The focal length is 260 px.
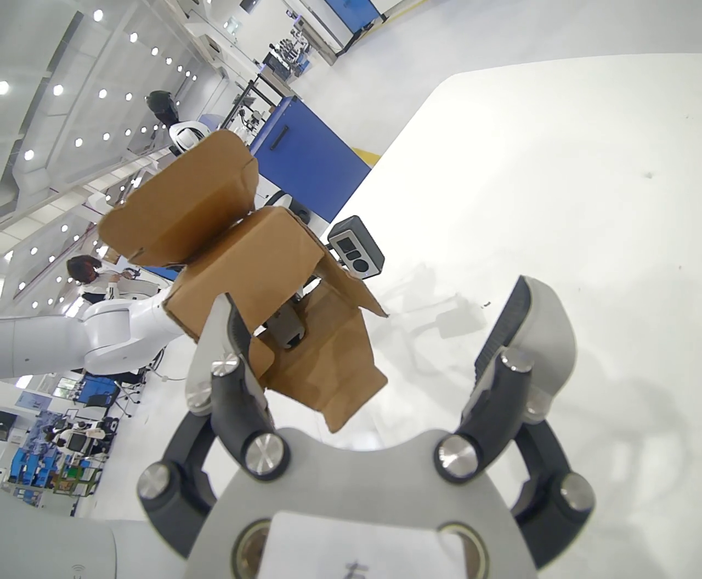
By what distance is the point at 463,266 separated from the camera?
0.361 metres

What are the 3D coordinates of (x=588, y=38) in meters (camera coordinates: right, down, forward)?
(1.165, -1.245, 1.273)

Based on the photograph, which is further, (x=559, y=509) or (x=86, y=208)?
(x=86, y=208)

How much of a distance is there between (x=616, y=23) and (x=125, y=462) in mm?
6255

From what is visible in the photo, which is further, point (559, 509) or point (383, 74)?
point (383, 74)

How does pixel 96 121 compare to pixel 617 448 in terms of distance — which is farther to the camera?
pixel 96 121

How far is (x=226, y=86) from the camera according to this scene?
516.4 centimetres

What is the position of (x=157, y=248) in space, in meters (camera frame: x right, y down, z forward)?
(-0.103, -0.014, 0.127)

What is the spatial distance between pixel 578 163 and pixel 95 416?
6.558 metres

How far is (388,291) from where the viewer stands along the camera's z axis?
0.436 metres

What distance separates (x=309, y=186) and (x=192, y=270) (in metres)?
1.423

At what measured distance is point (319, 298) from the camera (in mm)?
209

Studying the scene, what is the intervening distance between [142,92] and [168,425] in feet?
19.946

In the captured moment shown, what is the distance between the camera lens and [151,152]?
17.399 feet

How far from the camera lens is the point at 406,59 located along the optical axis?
2.926m

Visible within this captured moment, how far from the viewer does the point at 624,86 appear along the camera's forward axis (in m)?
0.314

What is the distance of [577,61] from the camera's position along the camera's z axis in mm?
384
